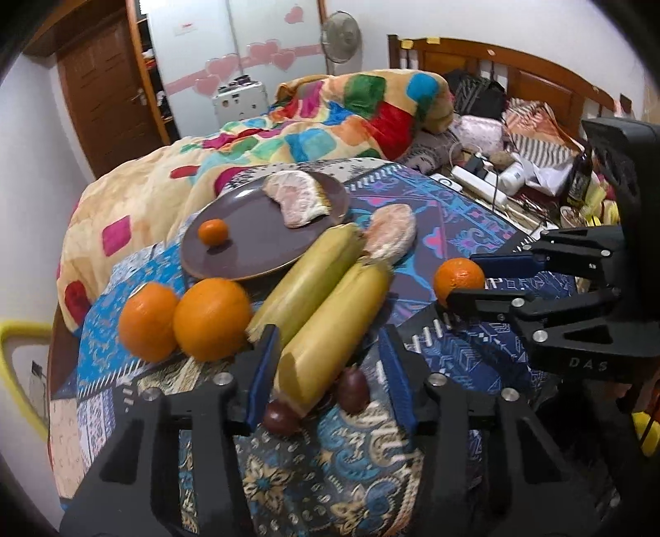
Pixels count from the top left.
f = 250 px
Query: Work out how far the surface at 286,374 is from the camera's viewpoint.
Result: The camera is 12.5 cm from the surface at 286,374.
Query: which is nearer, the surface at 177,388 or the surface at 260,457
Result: Closer: the surface at 260,457
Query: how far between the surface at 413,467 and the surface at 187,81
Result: Approximately 219.5 cm.
